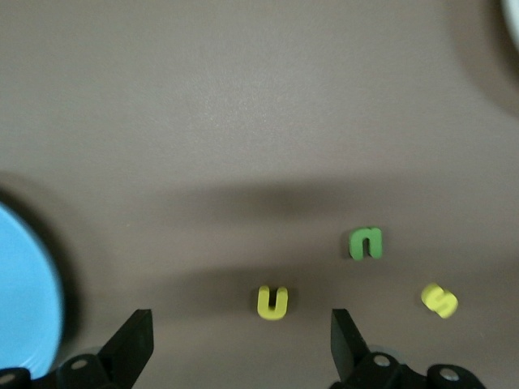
Check: the blue plate at [31, 292] lies to the left of the end effector? Write 1 for yes and 0 for no.

1

How far is it, along the gripper's heading, from the fingertips to the blue plate at [31, 292]? No need to be exact. Tell me briefly.

Something like 77 mm.

